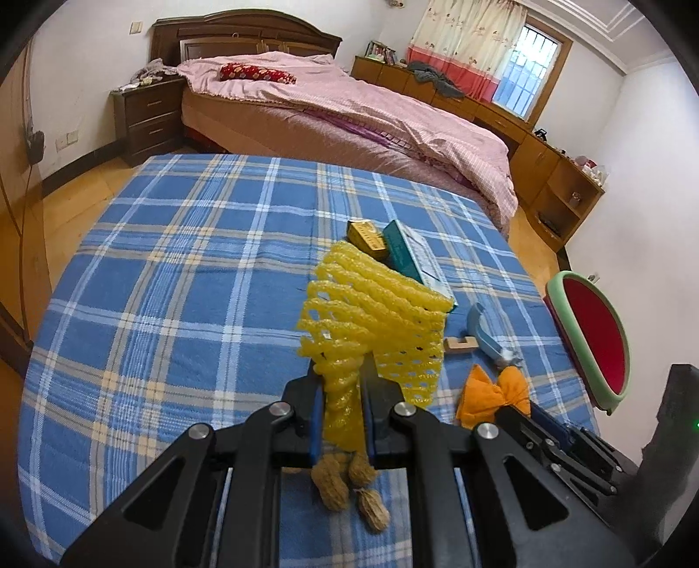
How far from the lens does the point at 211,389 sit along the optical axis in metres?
0.142

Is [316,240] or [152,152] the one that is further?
[152,152]

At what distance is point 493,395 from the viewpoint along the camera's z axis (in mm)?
163

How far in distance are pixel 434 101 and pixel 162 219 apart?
3.285 meters

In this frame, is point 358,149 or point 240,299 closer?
point 240,299

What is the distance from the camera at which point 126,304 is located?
0.154 meters

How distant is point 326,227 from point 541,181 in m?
2.973

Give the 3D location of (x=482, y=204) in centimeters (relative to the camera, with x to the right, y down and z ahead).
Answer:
(43.8, -27.3, 75.8)

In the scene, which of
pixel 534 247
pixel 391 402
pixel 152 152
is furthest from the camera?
pixel 534 247

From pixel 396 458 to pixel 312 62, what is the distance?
2714 mm

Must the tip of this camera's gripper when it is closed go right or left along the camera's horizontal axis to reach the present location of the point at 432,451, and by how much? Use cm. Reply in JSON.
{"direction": "right", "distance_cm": 2.2}

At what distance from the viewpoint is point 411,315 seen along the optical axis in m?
0.109

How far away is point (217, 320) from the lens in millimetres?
173

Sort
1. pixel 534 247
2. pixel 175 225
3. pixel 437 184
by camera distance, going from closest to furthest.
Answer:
pixel 175 225, pixel 437 184, pixel 534 247

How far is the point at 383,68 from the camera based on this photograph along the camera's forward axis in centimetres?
248.5

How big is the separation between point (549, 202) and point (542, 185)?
207mm

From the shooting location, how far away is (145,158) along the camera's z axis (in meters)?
1.184

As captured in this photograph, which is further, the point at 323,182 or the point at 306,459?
the point at 323,182

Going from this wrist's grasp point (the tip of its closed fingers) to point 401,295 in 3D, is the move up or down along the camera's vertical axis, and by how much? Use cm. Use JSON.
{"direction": "up", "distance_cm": 3.2}

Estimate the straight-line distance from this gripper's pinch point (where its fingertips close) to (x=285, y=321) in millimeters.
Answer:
72

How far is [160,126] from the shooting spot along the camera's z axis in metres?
1.128

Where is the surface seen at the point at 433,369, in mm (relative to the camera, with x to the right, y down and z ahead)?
(41, 38, 119)

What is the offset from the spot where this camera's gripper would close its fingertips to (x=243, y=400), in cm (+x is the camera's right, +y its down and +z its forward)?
(-6.2, 3.3, 1.3)

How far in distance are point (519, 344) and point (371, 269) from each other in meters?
0.218

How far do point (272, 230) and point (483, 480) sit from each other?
0.808 ft

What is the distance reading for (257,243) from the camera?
23.0 centimetres

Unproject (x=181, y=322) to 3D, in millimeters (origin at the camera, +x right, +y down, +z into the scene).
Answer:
(-116, 24, 163)
